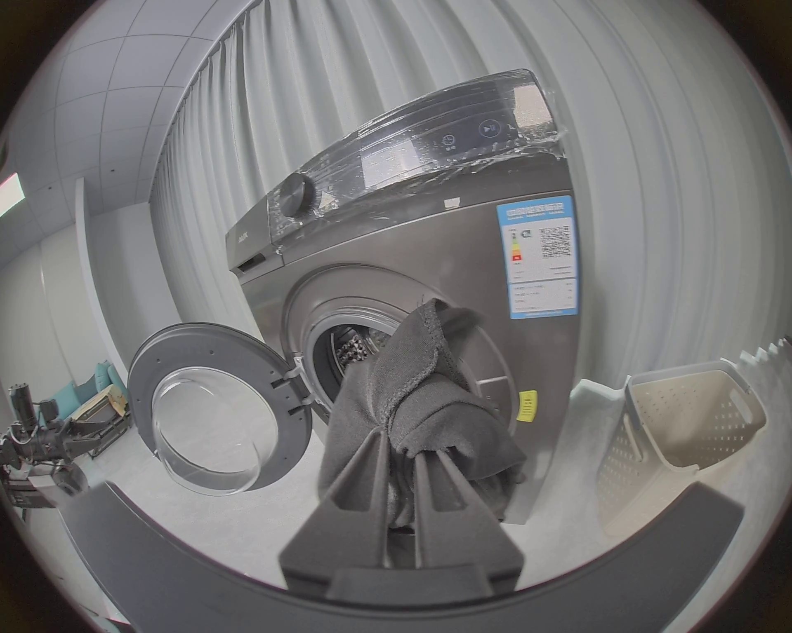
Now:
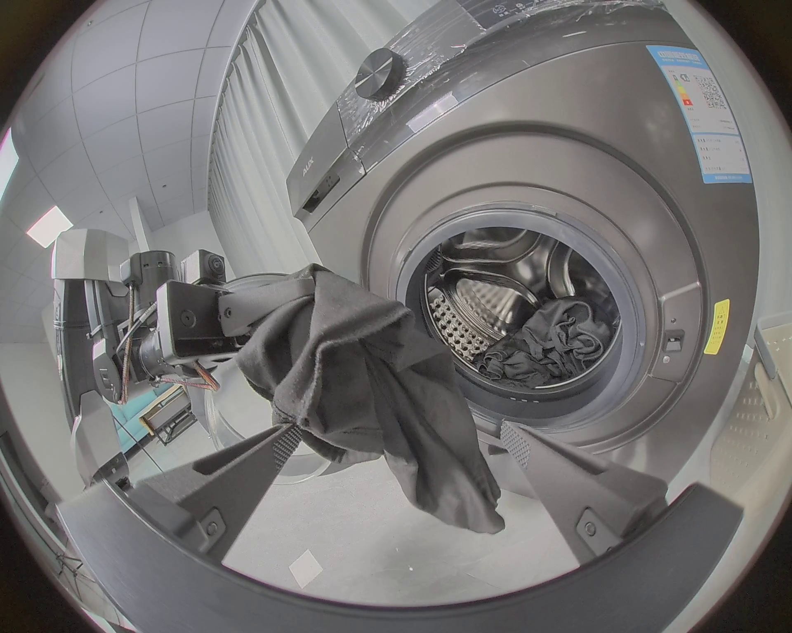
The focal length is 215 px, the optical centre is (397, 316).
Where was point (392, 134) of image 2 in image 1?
[304, 244]
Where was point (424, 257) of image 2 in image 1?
[323, 331]
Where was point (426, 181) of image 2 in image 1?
[324, 283]
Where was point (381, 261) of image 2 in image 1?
[296, 325]
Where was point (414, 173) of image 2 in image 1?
[317, 275]
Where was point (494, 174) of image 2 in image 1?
[366, 292]
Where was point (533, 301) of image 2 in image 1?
hidden
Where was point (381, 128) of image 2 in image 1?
[296, 238]
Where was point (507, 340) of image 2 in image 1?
hidden
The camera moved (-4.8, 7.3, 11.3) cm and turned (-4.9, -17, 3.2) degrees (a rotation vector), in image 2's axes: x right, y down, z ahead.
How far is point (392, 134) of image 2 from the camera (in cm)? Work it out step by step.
Match in image 1: (304, 244)
Lens distortion: too large to triangulate
Estimated depth ≈ 18.5 cm
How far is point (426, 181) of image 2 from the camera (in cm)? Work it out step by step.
Match in image 1: (324, 283)
Lens distortion: too large to triangulate
Estimated depth ≈ 20.8 cm
